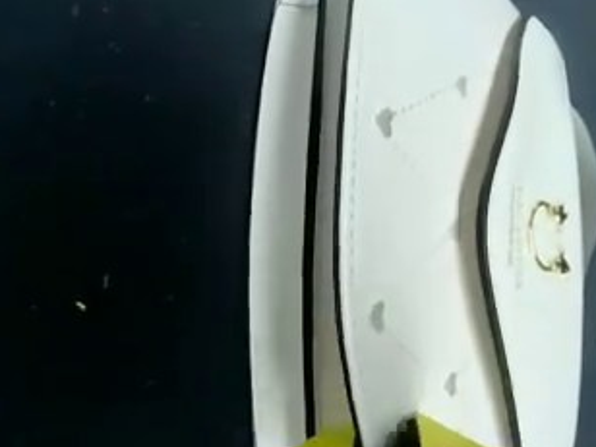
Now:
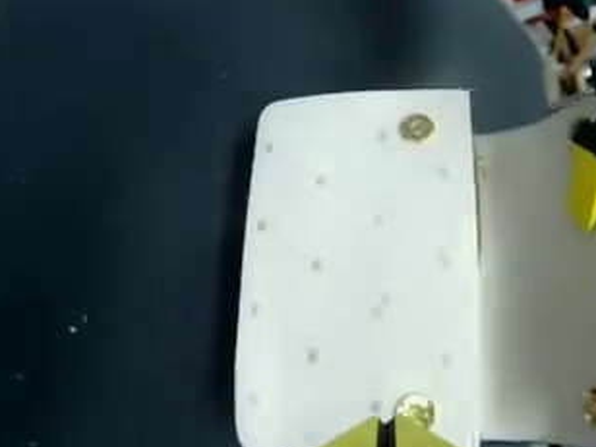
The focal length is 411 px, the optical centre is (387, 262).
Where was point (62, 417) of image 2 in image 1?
out of view
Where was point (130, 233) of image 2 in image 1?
[194, 118]
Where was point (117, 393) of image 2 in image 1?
[177, 422]
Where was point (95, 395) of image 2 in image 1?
[136, 430]
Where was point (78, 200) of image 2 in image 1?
[97, 64]
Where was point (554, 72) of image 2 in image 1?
out of view
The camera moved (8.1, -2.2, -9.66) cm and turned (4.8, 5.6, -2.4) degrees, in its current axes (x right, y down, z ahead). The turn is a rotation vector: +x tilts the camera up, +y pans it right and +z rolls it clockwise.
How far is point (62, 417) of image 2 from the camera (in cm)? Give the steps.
Match in image 1: out of view, so can't triangulate
Estimated depth ≈ 16.5 cm
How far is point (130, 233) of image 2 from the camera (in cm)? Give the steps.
Match in image 1: (194, 118)
Lens distortion: too large to triangulate
Estimated depth ≈ 20.8 cm
